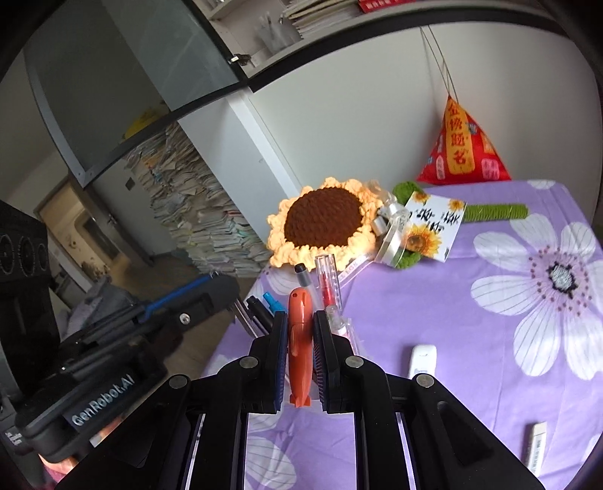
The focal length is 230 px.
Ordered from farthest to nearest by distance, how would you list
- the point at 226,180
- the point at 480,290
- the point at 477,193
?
the point at 226,180
the point at 477,193
the point at 480,290

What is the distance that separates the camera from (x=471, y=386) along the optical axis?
0.142 m

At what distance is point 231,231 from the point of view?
1.118 m

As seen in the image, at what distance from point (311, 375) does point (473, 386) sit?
162 millimetres

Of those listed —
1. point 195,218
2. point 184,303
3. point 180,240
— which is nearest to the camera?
point 184,303

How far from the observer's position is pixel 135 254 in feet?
9.008

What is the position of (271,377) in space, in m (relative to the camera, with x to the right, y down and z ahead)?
(-0.010, 0.041, 0.071)

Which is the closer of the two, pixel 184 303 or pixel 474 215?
pixel 184 303

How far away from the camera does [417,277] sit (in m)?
0.258

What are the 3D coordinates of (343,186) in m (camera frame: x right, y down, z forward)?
(0.077, -0.125, 0.393)

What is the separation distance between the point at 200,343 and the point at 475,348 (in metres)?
1.319

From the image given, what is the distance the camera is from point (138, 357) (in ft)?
0.208

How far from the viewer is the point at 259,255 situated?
116.2cm

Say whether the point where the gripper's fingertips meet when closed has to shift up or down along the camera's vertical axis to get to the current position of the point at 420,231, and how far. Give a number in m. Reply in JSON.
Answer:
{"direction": "up", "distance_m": 0.069}

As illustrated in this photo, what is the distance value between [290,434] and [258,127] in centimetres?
70.0

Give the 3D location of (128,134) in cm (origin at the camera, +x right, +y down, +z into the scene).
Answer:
(-91.4, -65.7, 86.0)

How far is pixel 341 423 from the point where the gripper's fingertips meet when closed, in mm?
140

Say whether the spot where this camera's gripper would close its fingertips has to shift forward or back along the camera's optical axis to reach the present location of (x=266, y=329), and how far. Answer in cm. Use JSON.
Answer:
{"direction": "forward", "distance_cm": 2.1}

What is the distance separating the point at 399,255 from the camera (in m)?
0.259

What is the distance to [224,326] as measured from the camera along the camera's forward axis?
118.3 centimetres

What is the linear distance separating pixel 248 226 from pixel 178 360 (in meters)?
0.915

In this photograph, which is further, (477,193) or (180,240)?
(180,240)

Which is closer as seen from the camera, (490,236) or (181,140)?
(490,236)

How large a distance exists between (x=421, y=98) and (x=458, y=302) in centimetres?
46.2

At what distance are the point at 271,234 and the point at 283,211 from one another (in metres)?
0.060

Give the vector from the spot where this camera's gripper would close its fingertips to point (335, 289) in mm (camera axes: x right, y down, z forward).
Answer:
(24, -14, 33)

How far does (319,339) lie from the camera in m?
0.095
